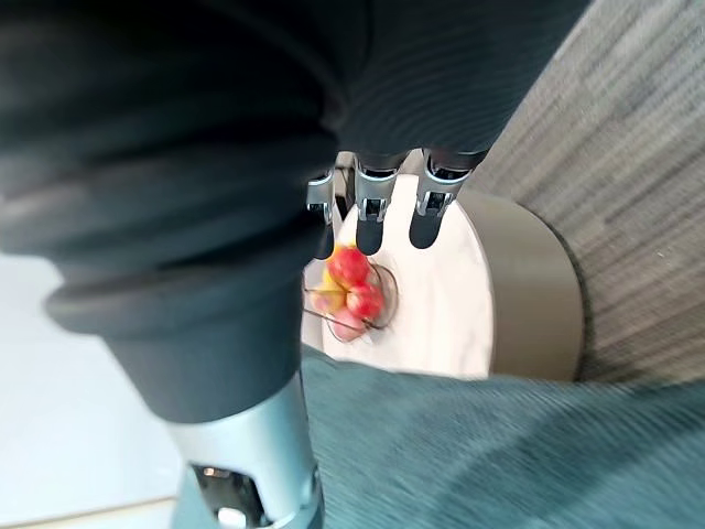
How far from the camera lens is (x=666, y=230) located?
503 millimetres

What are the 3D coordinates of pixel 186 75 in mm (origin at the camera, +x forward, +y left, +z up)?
(40, 19, 25)

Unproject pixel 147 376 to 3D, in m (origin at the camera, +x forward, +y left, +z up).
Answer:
(0.061, 0.036, -0.018)

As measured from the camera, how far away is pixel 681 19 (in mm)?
479

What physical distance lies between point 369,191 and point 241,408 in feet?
0.40

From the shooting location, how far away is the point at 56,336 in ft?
2.61

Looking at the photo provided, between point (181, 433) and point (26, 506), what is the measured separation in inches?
34.95

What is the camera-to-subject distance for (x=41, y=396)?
72.4cm

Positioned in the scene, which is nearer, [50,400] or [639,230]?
[639,230]

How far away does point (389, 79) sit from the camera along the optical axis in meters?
0.07

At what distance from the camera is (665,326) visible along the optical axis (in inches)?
19.76

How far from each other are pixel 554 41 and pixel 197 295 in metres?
0.08

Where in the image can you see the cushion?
(495,452)

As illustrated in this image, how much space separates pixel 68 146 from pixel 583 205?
0.75 m

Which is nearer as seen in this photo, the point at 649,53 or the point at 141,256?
the point at 141,256

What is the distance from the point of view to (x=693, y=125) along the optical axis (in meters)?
0.47

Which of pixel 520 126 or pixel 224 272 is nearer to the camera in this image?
pixel 224 272

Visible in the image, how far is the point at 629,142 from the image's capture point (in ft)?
1.80
